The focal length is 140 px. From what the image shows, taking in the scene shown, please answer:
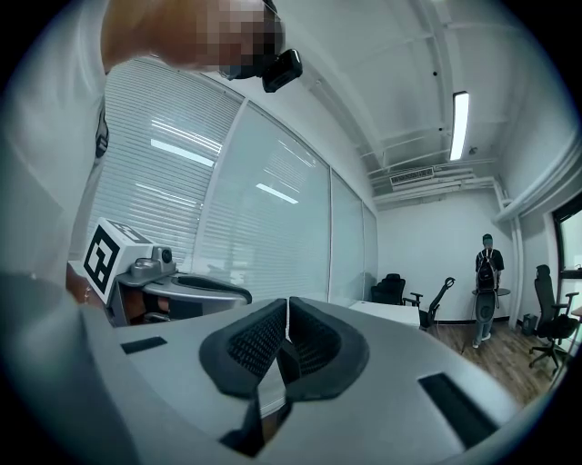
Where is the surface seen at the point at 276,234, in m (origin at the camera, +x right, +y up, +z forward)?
(-0.107, -0.033, 0.983)

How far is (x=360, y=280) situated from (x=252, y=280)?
1913 mm

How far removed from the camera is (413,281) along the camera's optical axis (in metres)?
2.395

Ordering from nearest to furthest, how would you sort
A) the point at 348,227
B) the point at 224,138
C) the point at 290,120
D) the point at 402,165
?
the point at 224,138 < the point at 290,120 < the point at 348,227 < the point at 402,165

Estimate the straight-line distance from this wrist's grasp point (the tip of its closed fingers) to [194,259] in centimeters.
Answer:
69.8

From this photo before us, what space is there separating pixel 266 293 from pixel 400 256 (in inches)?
131.19

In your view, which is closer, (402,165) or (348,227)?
(348,227)

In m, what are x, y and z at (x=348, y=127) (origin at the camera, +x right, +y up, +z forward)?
(1.114, 2.010, 2.206)

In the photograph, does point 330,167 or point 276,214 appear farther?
point 330,167

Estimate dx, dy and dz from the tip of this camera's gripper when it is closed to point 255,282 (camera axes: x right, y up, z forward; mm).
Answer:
(-223, -279, 709)

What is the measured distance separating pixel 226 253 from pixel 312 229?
2.632ft

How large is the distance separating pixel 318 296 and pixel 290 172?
1198 millimetres

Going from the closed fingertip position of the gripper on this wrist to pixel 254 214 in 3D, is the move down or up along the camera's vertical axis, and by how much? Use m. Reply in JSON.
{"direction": "up", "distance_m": 0.153}

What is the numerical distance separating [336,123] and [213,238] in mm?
2883

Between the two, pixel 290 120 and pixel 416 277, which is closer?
pixel 290 120

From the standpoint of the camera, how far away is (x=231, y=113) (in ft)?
2.589

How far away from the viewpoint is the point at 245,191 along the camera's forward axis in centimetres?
84.0

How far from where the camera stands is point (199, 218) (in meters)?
0.642

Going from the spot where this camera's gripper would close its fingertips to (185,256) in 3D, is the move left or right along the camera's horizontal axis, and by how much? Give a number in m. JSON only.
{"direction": "left", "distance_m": 0.520}

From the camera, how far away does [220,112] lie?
732 millimetres

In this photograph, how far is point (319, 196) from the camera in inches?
56.69

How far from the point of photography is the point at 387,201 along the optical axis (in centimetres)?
305.0

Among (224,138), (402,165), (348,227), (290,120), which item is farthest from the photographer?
(402,165)

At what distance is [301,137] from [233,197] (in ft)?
3.474

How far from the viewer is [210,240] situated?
0.667m

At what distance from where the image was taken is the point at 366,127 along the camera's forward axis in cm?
209.4

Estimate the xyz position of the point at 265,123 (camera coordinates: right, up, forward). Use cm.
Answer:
(-22.5, 93.8, 101.1)
